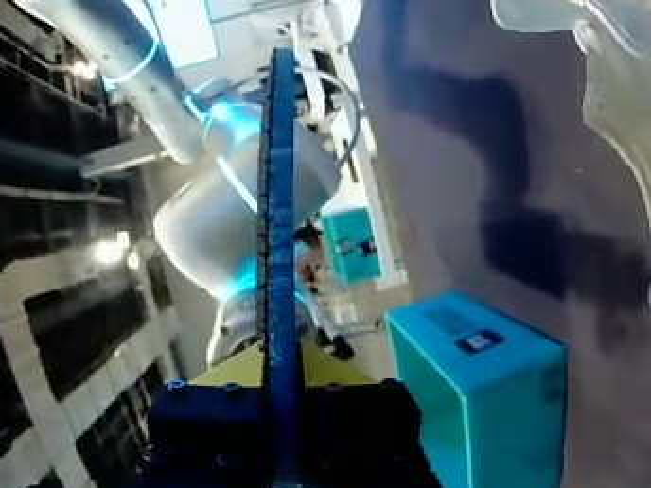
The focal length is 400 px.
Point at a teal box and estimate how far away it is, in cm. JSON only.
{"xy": [349, 229], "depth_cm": 160.1}
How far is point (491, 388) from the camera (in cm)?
34.6
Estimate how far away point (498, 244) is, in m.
0.491
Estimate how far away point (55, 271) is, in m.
4.695
